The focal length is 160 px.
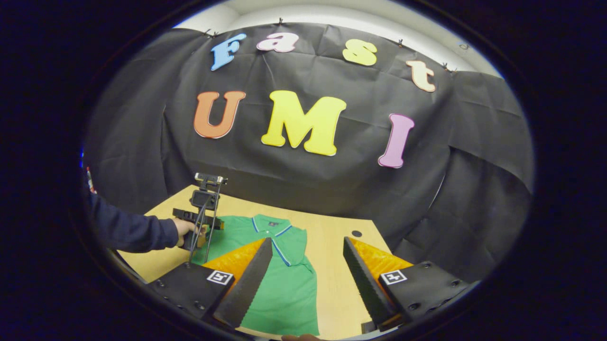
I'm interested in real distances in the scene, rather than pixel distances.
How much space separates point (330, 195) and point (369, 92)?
650mm

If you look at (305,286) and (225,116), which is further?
(225,116)

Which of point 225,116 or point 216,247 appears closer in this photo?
point 216,247

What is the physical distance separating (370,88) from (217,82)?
0.850 m

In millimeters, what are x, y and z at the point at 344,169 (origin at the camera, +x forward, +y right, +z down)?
(722, 190, -31)

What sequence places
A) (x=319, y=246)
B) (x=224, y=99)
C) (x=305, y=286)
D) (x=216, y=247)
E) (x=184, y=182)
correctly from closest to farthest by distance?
(x=305, y=286)
(x=216, y=247)
(x=319, y=246)
(x=224, y=99)
(x=184, y=182)

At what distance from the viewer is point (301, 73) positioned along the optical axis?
607 mm

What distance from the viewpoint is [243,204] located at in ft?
2.514

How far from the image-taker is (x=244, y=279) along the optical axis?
7.0cm

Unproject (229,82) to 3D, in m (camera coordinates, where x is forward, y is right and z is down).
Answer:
(0.617, -0.427, -0.595)

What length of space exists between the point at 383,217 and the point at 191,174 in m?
1.220

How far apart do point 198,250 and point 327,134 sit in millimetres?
768

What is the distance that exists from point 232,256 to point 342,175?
2.240 feet

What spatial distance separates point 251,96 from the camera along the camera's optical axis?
2.134ft

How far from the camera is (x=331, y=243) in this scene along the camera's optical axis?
0.588 metres

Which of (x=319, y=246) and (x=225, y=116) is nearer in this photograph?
(x=319, y=246)

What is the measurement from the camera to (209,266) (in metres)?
0.075

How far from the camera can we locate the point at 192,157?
0.730m

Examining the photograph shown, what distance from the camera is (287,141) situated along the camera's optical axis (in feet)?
2.321

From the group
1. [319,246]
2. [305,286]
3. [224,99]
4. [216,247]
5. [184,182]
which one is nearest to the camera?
[305,286]

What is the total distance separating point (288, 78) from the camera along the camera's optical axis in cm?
61.9

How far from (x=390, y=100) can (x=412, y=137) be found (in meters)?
0.252

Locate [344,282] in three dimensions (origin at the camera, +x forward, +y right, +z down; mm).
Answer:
(374, 133, 407)
